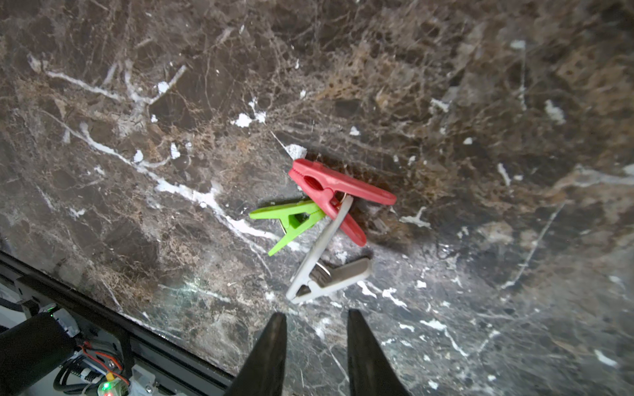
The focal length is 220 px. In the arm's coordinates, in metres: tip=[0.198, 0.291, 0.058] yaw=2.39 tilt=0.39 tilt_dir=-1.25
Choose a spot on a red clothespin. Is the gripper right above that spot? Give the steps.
Red clothespin: pixel (320, 182)
Spot straight below the gripper: (339, 271)
Error right in the image: about -0.011 m
Error up in the image: about 0.050 m
Image right, in the arm's axes = (cos(yaw), sin(yaw)) = (cos(2.39), sin(2.39)) = (-0.731, 0.683)
Image up, in the arm's axes = (-sin(yaw), cos(yaw)) = (-0.683, -0.731)
Move = error right * image right + error up * image up = -0.011 * (-0.731, 0.683) + 0.050 * (-0.683, -0.731) = (-0.026, -0.044) m
New position = tip + move = (0.198, 0.291) + (-0.026, -0.044) = (0.172, 0.247) m
Length of the move = sqrt((-0.026)^2 + (-0.044)^2) = 0.051 m
Lined up (within 0.02 m)? 0.051 >= 0.02, so no
